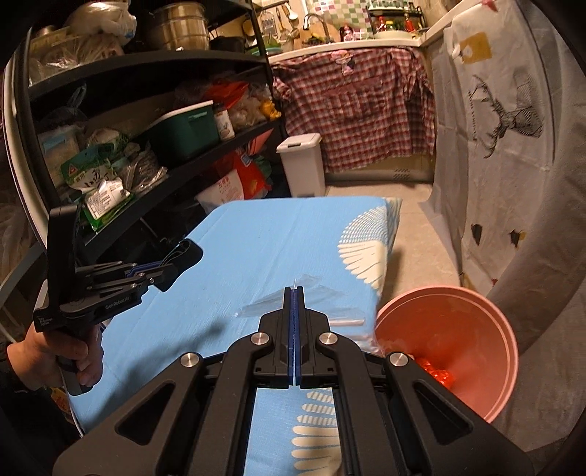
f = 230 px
the spot at (x=441, y=262) depth value (meters) = 0.681
3D dist the spot at (x=441, y=262) to the spot at (x=221, y=136) (meters) = 0.932
depth at the spot at (x=314, y=127) (meters) = 1.108
depth reading for the spot at (x=298, y=150) (meters) = 0.995
further back: the spot at (x=385, y=91) or the spot at (x=221, y=136) = spot at (x=385, y=91)
viewer distance to the spot at (x=252, y=157) (meters) = 1.039
